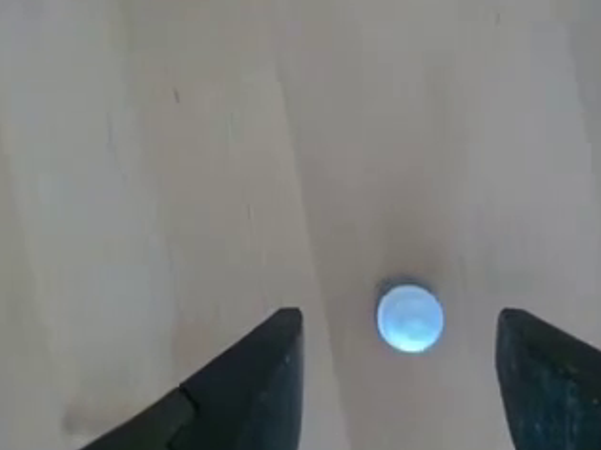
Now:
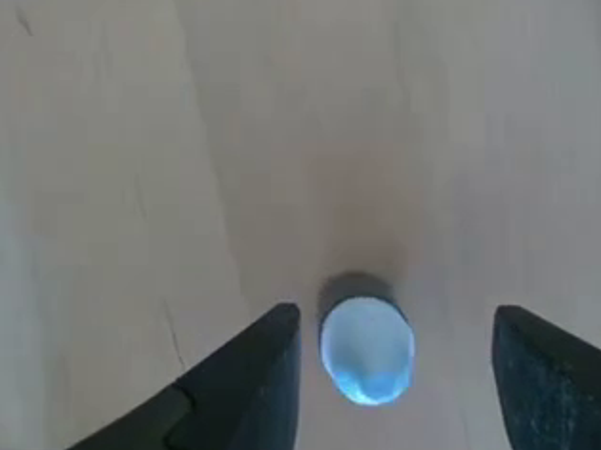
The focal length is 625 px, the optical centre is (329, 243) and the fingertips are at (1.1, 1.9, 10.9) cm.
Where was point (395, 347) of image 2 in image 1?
[430, 313]
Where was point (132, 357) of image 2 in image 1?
[234, 330]
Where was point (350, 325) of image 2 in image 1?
[398, 298]
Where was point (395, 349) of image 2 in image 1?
[430, 314]
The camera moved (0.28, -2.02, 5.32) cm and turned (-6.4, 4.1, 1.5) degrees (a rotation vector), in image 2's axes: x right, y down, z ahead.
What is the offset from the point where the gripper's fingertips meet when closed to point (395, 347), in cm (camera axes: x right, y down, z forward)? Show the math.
Match in image 1: (430, 313)
Lens distortion: small
With the camera's turn undone = (430, 313) rotated by (6.4, -4.1, -1.5) degrees = (385, 241)
Parallax in y = 241 - 347 = -106 px
Pixels from centre = 241 - 243 = -2 px
Depth = (focal length * move down - pixels from centre * move ahead) / parallax = (625 * (-2.02) - (-2) * 5.32) / (-106) = (-1262.5 - (-10.64)) / (-106) = -1251.86 / (-106) = 11.8 cm
Right of the camera = (x - centre x) * depth / focal length = (395 - 329) * 11.8 / 625 = 1.2 cm
Down from the camera = (y - centre y) * depth / focal length = (347 - 243) * 11.8 / 625 = 2.0 cm
Offset = (right, down, depth) - fingertips = (1.2, 2.0, 11.8) - (1.1, 1.9, 10.9) = (0.1, 0.1, 0.9) cm
Between the fingers? maybe
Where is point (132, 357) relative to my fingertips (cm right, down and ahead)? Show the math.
Match in image 1: (234, 330)
Lens distortion: small
With the camera's turn undone = (234, 330) rotated by (6.4, -4.1, -1.5) degrees = (190, 263)
Parallax in y = 263 - 357 = -94 px
Pixels from centre = 263 - 243 = 20 px
Depth = (focal length * move down - pixels from centre * move ahead) / parallax = (625 * (-2.02) - 20 * 5.32) / (-94) = (-1262.5 - 106.4) / (-94) = -1368.9 / (-94) = 14.6 cm
Right of the camera = (x - centre x) * depth / focal length = (132 - 329) * 14.6 / 625 = -4.6 cm
Down from the camera = (y - centre y) * depth / focal length = (357 - 243) * 14.6 / 625 = 2.7 cm
Offset = (right, down, depth) - fingertips = (-4.6, 2.7, 14.6) - (1.1, 1.9, 10.9) = (-5.7, 0.8, 3.7) cm
Between the fingers? no
